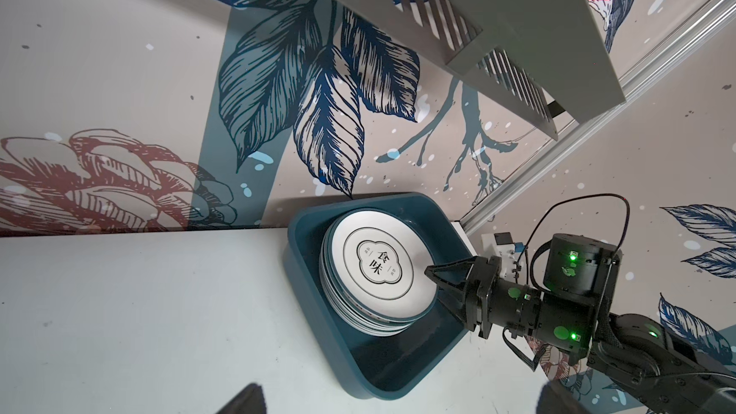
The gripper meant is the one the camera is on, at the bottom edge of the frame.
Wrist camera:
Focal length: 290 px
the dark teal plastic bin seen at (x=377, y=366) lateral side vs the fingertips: left
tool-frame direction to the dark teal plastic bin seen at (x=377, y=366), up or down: down
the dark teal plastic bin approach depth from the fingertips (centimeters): 21.5
